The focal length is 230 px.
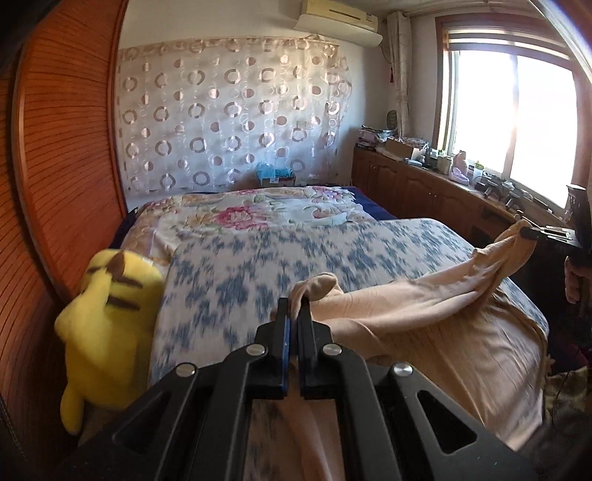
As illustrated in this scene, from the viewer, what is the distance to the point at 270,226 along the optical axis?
1.084 metres

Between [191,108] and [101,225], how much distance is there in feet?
4.463

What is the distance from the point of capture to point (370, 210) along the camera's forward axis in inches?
51.64

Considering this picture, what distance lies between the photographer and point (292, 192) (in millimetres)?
1451

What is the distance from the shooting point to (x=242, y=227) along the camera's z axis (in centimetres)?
106.0

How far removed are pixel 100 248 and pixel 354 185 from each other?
2.377 m

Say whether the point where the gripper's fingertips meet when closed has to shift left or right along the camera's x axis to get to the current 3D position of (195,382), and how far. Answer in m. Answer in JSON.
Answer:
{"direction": "left", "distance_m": 0.031}

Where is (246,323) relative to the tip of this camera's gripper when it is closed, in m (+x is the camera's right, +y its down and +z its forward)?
(-0.060, 0.062, 0.140)

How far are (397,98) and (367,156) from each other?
734 millimetres

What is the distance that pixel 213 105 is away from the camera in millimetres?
1597

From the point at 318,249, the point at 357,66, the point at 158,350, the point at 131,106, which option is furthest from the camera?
the point at 357,66

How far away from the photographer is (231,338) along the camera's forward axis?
0.249 m

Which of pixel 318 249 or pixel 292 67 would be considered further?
pixel 292 67

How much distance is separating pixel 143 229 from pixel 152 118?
1.265m

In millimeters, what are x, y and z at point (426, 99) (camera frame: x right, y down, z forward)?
(1259, -1398, 1564)

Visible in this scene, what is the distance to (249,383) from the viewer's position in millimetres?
62

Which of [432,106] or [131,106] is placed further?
[432,106]

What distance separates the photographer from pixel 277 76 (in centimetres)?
162.6

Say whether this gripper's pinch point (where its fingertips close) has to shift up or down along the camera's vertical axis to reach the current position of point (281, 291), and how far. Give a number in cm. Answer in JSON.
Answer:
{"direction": "down", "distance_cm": 3.0}

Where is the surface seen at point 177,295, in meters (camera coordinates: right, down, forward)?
(-0.173, 0.074, 0.299)

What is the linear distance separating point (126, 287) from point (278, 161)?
1910 mm

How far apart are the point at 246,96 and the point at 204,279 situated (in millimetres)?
1917

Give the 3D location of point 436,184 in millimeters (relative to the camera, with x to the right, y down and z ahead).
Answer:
(1032, -444, 1377)

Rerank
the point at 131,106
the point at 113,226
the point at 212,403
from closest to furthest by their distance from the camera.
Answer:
the point at 212,403
the point at 113,226
the point at 131,106

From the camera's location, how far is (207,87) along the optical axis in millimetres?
1488

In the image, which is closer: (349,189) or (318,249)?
(318,249)

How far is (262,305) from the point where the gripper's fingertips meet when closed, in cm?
17.9
